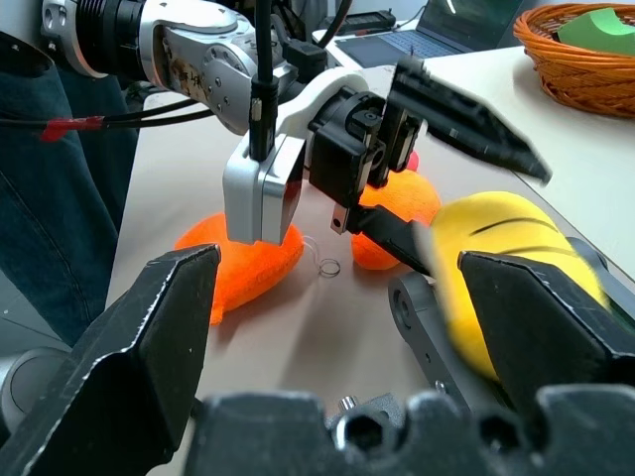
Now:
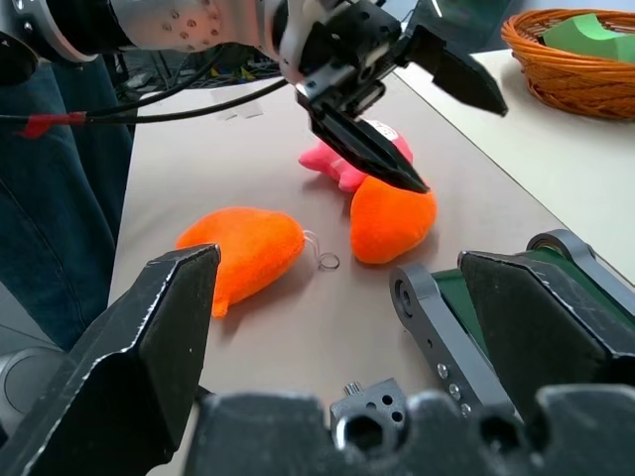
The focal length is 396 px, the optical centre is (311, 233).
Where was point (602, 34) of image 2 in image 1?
[620, 29]
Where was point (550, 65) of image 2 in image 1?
[563, 63]
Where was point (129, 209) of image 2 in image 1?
[129, 212]
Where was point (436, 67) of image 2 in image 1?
moved
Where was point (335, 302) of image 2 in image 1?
[334, 310]
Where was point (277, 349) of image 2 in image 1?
[272, 358]
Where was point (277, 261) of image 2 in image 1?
[274, 267]
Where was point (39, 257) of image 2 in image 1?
[46, 257]
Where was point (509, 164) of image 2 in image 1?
hidden
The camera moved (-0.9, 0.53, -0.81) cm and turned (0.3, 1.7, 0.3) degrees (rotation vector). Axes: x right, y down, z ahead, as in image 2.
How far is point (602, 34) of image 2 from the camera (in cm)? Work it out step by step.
Match in image 1: (620, 29)
Lens distortion: small
Without the rotation = (620, 29) rotated by (-0.3, -1.7, -0.3) degrees = (600, 35)
Disparity in x = 600 − 602 = -2 px, too small to triangulate
Depth ≈ 50.3 cm
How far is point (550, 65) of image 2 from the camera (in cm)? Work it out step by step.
Match in image 1: (563, 63)
Lens distortion: small
Without the rotation = (563, 63) rotated by (-0.3, -1.7, -0.3) degrees = (545, 67)
Disparity in x = 545 − 550 = -5 px, too small to triangulate
Depth ≈ 44.5 cm
